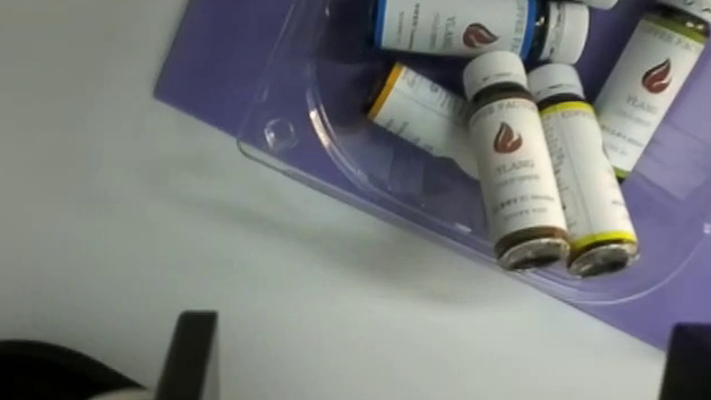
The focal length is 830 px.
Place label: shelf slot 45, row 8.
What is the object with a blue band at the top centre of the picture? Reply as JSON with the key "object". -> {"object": "small bottle"}
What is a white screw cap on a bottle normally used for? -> It closes the bottle so the contents don't spill out.
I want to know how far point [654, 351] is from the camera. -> approx. 14.0 in
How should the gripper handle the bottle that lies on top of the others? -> Grip it gently around the middle.
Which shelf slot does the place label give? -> The label gives shelf slot 45.
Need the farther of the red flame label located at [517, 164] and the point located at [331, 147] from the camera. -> the point located at [331, 147]
